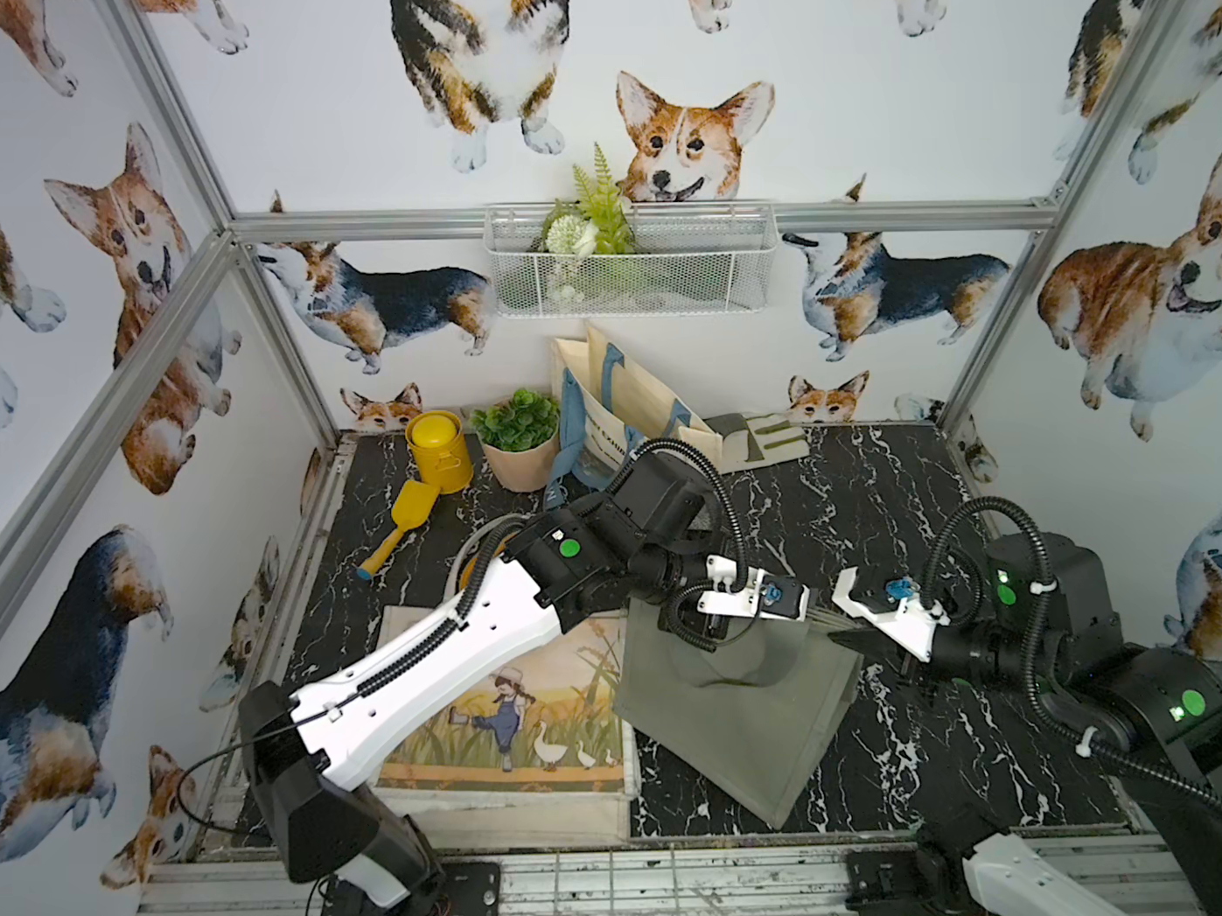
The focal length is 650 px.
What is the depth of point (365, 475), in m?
1.179
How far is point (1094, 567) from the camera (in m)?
0.447
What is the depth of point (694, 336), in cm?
112.2
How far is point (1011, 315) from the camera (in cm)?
106.5
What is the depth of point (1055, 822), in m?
0.807
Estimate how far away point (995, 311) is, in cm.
108.8
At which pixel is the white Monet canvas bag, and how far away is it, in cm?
(602, 814), 79.8 cm
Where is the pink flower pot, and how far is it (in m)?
(525, 471), 1.091 m
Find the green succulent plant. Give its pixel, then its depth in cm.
(527, 420), 105.0 cm
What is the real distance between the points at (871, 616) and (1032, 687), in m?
0.117
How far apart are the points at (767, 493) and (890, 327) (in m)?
0.352
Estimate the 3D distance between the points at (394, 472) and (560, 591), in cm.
81.0
